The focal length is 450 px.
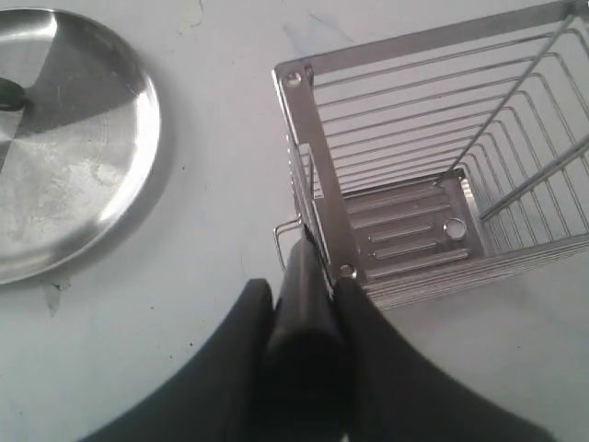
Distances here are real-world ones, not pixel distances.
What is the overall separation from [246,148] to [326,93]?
0.096 meters

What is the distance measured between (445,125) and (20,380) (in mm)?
410

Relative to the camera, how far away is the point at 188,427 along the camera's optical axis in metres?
0.064

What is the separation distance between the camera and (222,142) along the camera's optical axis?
1.352 ft

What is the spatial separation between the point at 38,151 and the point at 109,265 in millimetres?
124

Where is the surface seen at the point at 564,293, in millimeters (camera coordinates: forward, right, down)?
(380, 225, 76)

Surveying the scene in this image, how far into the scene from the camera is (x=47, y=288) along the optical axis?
14.20 inches

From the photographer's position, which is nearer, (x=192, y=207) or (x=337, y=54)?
(x=337, y=54)

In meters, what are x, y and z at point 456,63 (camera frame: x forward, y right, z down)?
(0.451, 0.161, -0.136)

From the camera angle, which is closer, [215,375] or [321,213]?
[215,375]

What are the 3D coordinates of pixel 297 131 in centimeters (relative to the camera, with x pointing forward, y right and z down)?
(17.7, 0.2, -2.8)

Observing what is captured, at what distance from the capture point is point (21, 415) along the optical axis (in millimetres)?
330

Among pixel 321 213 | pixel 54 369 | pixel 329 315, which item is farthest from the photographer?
pixel 54 369

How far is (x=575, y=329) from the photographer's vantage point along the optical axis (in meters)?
0.370

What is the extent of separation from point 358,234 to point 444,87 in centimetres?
17.7

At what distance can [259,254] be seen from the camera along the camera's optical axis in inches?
14.91

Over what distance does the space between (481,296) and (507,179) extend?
0.364 feet

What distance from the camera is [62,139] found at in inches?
15.90

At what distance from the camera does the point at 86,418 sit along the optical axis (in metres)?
0.331

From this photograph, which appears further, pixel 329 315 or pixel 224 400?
pixel 329 315

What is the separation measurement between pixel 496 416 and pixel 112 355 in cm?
33.9

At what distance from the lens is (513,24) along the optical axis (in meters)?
0.210

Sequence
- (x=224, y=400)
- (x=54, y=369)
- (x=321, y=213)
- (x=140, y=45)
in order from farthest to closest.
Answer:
(x=140, y=45)
(x=54, y=369)
(x=321, y=213)
(x=224, y=400)
